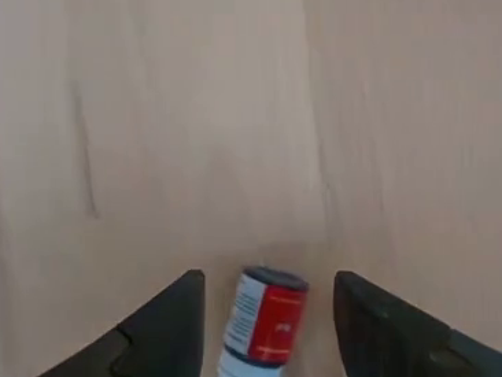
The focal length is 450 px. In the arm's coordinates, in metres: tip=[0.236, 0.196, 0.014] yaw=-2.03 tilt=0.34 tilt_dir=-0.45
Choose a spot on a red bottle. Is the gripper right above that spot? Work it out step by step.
Red bottle: at (264, 329)
Spot straight below the gripper: (277, 288)
Gap right in the picture ≈ -0.003 m
Gap up in the picture ≈ -0.010 m
Picture right, in the arm's axes = (cos(yaw), sin(yaw)) = (cos(-2.03), sin(-2.03)) = (-0.443, -0.896)
Picture up, in the arm's axes = (-sin(yaw), cos(yaw)) = (0.896, -0.443)
Move = gap right × picture right + gap up × picture up = -0.003 × (-0.443, -0.896) + (-0.010) × (0.896, -0.443) = (-0.008, 0.007) m
New position = tip + move = (0.236, 0.196) + (-0.008, 0.007) = (0.228, 0.203) m
Length of the move = √((-0.008)² + 0.007²) = 0.011 m
Lined up (within 0.02 m)? 0.011 < 0.02, so yes
